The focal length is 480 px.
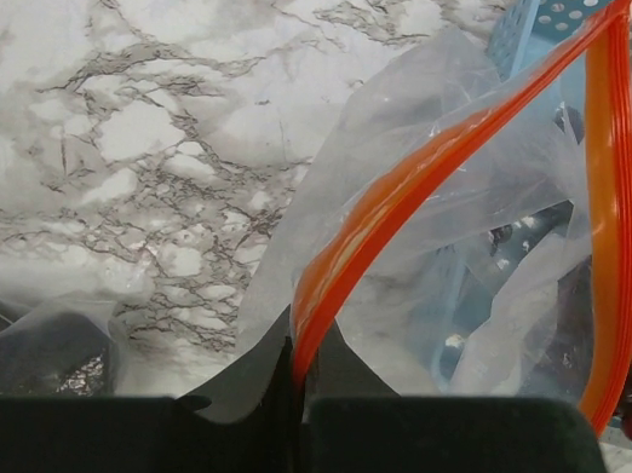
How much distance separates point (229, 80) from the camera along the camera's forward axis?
35.2cm

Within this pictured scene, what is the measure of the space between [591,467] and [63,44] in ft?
1.301

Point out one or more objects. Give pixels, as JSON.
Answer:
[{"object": "clear orange-zippered bag", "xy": [458, 212]}]

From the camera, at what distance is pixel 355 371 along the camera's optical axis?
0.088 meters

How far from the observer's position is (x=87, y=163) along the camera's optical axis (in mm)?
338

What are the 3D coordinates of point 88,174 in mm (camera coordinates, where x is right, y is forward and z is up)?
(-159, 338, 43)

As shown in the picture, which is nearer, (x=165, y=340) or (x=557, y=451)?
(x=557, y=451)

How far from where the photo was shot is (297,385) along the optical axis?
0.087 m

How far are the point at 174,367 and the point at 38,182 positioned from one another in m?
0.160

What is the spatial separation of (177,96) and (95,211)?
0.101 meters

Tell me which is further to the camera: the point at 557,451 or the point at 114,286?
the point at 114,286

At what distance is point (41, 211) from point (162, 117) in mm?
106

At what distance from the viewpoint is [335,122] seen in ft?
1.179

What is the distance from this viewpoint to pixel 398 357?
0.356m

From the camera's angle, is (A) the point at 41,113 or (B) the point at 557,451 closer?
(B) the point at 557,451

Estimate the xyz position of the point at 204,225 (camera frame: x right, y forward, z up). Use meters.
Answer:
(-0.080, 0.345, 0.008)

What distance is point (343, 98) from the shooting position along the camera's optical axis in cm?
36.1

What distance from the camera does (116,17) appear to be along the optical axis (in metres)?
0.345
